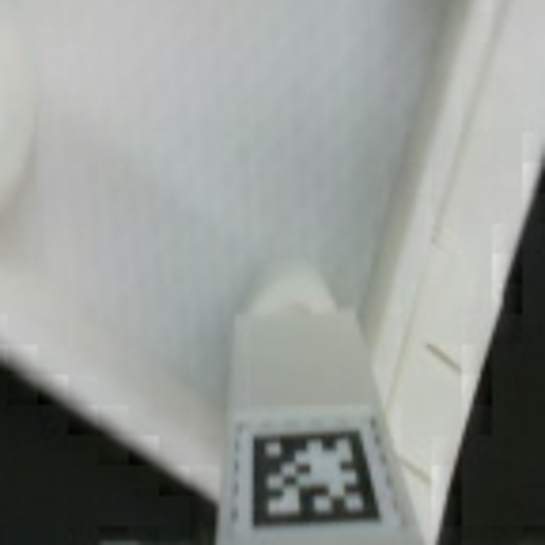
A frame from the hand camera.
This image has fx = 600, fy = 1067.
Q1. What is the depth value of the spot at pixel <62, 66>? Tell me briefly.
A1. The spot at pixel <62, 66> sits 7.1 in from the camera.

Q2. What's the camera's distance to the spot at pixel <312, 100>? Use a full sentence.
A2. In camera coordinates, the spot at pixel <312, 100> has a depth of 7.2 in.

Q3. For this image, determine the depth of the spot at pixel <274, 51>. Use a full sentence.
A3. The distance between the lens and the spot at pixel <274, 51> is 7.1 in.

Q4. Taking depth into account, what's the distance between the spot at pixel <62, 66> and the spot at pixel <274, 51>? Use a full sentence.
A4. The spot at pixel <274, 51> lies at a distance from the spot at pixel <62, 66> of about 2.5 in.

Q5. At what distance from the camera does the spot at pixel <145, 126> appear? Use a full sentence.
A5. The range from the camera to the spot at pixel <145, 126> is 7.2 in.

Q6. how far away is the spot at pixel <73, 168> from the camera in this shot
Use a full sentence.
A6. From the viewpoint of this photo, the spot at pixel <73, 168> is 7.2 in away.

